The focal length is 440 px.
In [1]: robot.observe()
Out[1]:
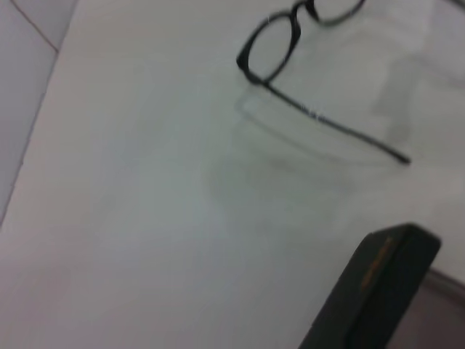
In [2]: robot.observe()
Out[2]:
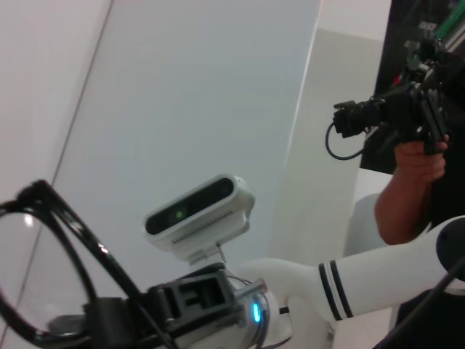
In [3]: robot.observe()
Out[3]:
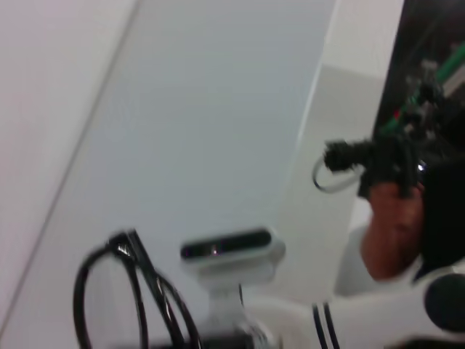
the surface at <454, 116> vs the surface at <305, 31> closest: The surface at <305, 31>.
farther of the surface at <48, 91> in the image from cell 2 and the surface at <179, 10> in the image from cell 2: The surface at <179, 10> in the image from cell 2.
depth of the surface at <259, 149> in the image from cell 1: 0.350 metres.
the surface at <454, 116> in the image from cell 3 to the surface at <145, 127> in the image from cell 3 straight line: 1.096 metres.
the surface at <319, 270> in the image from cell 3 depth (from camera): 1.958 metres.
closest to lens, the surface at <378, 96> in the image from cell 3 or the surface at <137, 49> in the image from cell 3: The surface at <137, 49> in the image from cell 3.
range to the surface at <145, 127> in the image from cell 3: 0.836 metres.
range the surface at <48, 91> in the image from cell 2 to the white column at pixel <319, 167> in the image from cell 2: 1.490 metres.
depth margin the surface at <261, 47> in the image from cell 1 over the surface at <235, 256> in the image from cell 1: 0.091 metres.
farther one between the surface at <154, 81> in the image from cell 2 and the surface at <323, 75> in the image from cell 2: The surface at <323, 75> in the image from cell 2.
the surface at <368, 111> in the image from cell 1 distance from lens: 0.336 metres.
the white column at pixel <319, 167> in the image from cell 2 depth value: 2.014 metres.
